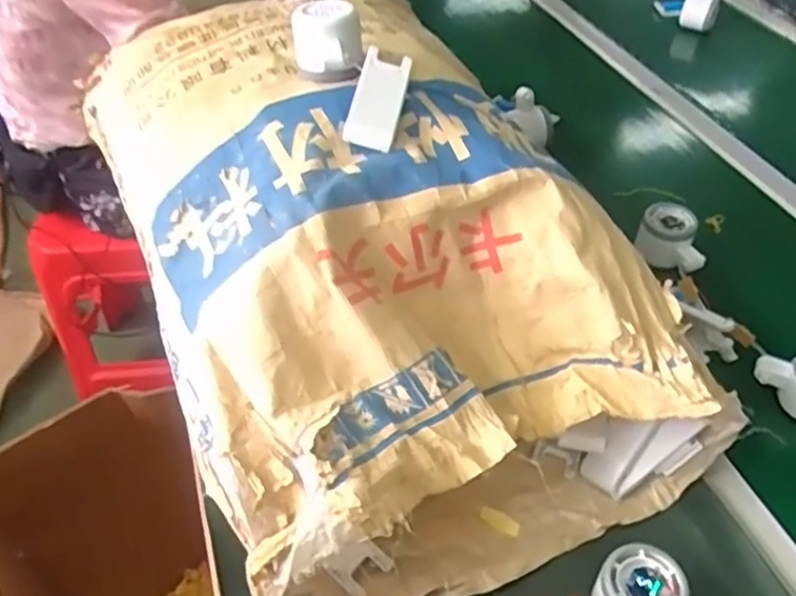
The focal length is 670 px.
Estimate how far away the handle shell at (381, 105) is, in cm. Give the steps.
Endpoints: (405, 56), (376, 151)
Real span: about 8.0 cm
Span in pixels = sqrt((405 - 376)^2 + (151 - 56)^2) = 99 px
Depth = focal length * real span / span in pixels = 670 * 8.0 / 99 = 54.1 cm
